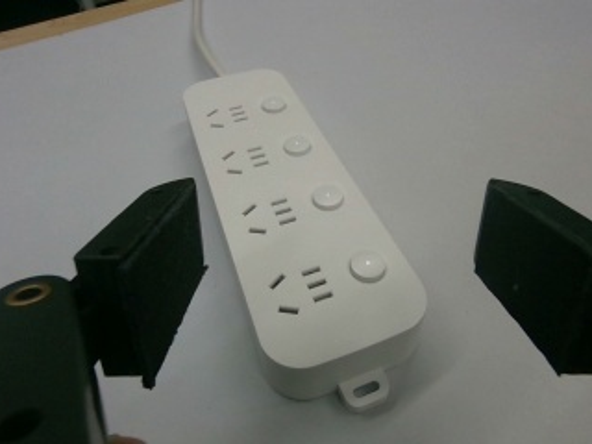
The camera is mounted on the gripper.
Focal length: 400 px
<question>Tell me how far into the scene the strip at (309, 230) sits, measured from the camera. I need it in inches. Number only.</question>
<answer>7.0</answer>
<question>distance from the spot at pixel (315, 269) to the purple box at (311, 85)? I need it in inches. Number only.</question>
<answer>can't see any purple box</answer>
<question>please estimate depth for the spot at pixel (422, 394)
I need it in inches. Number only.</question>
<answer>6.3</answer>
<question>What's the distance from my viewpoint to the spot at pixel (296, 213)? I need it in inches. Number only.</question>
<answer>7.3</answer>
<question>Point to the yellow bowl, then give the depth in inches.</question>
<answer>yellow bowl not found</answer>
